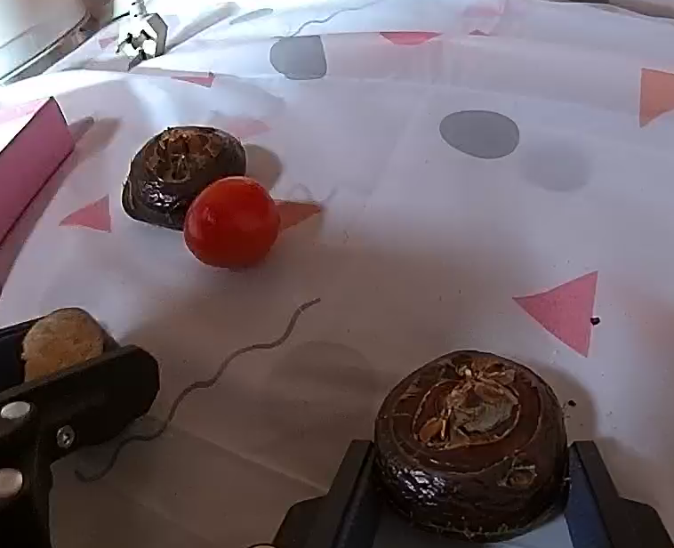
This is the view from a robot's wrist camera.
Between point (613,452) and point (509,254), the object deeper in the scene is point (509,254).
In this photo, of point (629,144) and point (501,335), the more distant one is point (629,144).
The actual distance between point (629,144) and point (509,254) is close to 7.5 centimetres.
